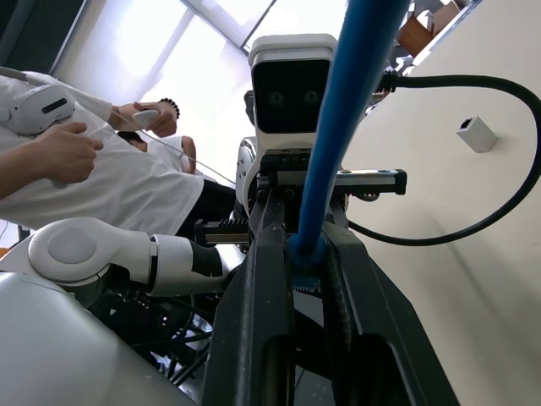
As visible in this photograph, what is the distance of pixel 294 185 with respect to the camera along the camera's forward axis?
161mm

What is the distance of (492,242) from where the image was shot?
0.880 ft

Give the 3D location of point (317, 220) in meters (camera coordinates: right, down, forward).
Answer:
(0.011, 0.003, 0.074)

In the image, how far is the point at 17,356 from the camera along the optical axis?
22.0 cm

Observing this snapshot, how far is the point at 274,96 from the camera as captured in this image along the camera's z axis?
16.3 centimetres

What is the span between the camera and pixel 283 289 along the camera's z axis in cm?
6.4

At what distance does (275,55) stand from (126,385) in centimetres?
24.1

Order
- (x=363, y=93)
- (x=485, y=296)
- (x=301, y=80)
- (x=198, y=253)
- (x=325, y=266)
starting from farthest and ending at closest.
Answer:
(x=198, y=253), (x=485, y=296), (x=301, y=80), (x=325, y=266), (x=363, y=93)

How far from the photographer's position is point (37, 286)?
0.846ft

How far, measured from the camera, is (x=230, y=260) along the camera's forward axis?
381 millimetres

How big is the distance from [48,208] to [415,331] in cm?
98.6

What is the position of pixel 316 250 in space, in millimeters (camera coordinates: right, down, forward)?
(12, 11, 81)

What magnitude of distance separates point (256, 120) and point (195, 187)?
825 millimetres

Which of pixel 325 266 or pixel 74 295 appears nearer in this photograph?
pixel 325 266

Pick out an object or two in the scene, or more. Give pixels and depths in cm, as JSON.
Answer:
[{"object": "white coupler", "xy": [478, 133], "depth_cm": 33.6}, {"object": "person", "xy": [84, 169], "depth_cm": 69.0}, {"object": "blue boot", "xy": [304, 255], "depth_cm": 8.2}]

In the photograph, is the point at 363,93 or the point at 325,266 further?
the point at 325,266

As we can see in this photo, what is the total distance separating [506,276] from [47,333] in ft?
1.10

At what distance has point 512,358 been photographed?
207 mm
